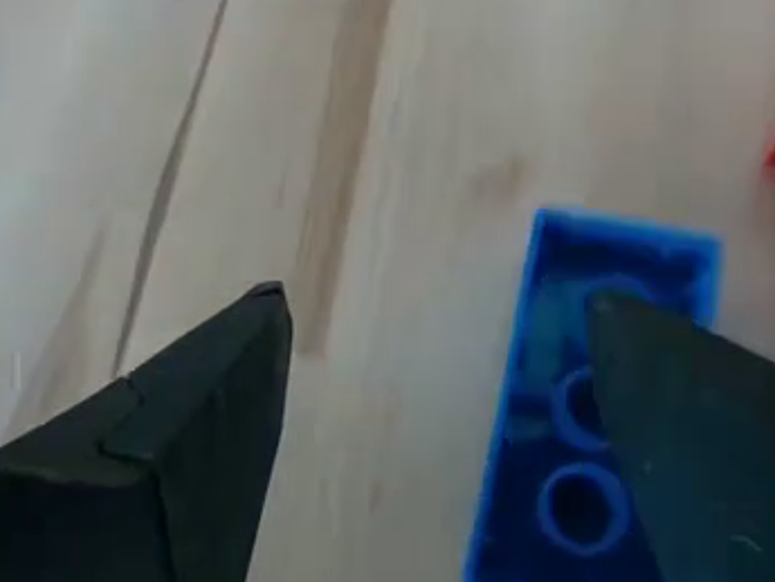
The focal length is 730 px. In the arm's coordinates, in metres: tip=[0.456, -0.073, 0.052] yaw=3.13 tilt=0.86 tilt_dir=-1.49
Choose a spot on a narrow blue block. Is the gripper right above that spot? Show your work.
Narrow blue block: at (582, 430)
Going straight down, the gripper lands at: (447, 380)
Error right in the image ≈ 0.022 m
Error up in the image ≈ -0.014 m
Image right, in the arm's axes = (cos(yaw), sin(yaw)) = (cos(3.13), sin(3.13)) = (-1.000, 0.012)
Image up, in the arm's axes = (-sin(yaw), cos(yaw)) = (-0.012, -1.000)
Move = error right × image right + error up × image up = 0.022 × (-1.000, 0.012) + (-0.014) × (-0.012, -1.000) = (-0.022, 0.014) m
New position = tip + move = (0.456, -0.073) + (-0.022, 0.014) = (0.434, -0.059) m
Distance to move = √((-0.022)² + 0.014²) = 0.026 m
Lined up (within 0.02 m)? 0.026 ≥ 0.02, so no
